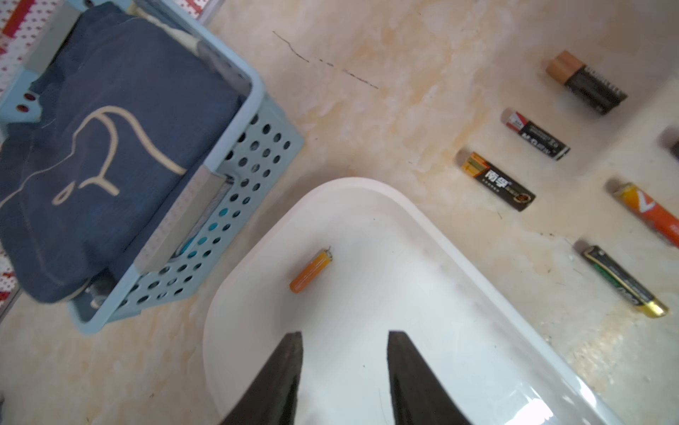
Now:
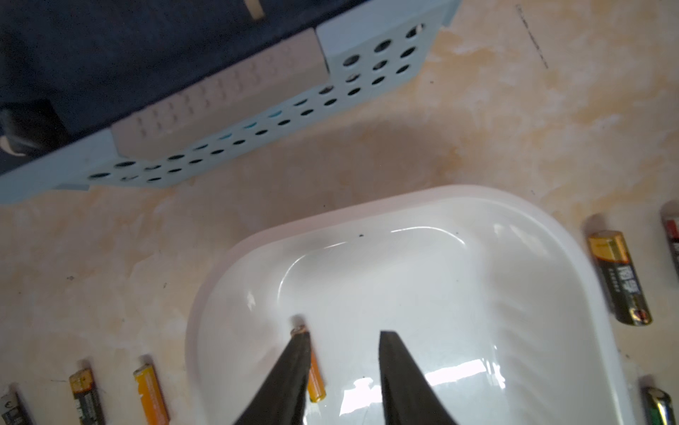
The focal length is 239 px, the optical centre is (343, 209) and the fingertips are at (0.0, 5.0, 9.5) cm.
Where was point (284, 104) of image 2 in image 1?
[224, 203]
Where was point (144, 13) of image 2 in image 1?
[133, 202]
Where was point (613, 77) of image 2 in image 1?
[419, 67]
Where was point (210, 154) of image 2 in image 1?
[203, 257]
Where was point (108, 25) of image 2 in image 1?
[121, 215]
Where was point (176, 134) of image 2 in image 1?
[162, 247]
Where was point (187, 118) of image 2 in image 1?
[163, 236]
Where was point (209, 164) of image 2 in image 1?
[208, 266]
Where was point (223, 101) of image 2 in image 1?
[176, 218]
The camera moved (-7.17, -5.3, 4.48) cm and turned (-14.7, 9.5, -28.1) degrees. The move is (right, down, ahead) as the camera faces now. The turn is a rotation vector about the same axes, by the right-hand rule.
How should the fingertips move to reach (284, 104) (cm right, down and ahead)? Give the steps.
Match in image 1: (224, 203)
Lens distortion: small
Without the rotation = (224, 203) rotated by (14.7, -9.5, 28.1) degrees = (196, 60)
Disparity in x = 196 − 284 = -88 px
Pixels from centre = 196 − 343 = -147 px
Depth = (focal length × move right − pixels from centre × move ahead) ÷ disparity = (239 × (-7.17) − (-147) × 4.48) ÷ (-88) = (-1713.63 − (-658.56)) ÷ (-88) = -1055.07 ÷ (-88) = 12.0 cm
Right of the camera ≈ -2.9 cm
Down from the camera ≈ -4.9 cm
Offset = (right, down, depth) − fingertips = (-2.9, -4.9, 12.0) − (0.0, 5.0, 9.5) = (-2.9, -9.9, 2.5) cm
Between the fingers? no
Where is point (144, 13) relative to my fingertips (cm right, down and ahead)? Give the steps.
Match in image 1: (133, 202)
Lens distortion: small
Without the rotation = (133, 202) rotated by (14.7, -9.5, 28.1) degrees = (76, -11)
Disparity in x = 76 − 144 = -68 px
Pixels from centre = 76 − 343 = -267 px
Depth = (focal length × move right − pixels from centre × move ahead) ÷ disparity = (239 × (-7.17) − (-267) × 4.48) ÷ (-68) = (-1713.63 − (-1196.16)) ÷ (-68) = -517.47 ÷ (-68) = 7.6 cm
Right of the camera ≈ -6.4 cm
Down from the camera ≈ -5.9 cm
Offset = (right, down, depth) − fingertips = (-6.4, -5.9, 7.6) − (0.0, 5.0, 9.5) = (-6.4, -10.9, -1.9) cm
Between the fingers? no
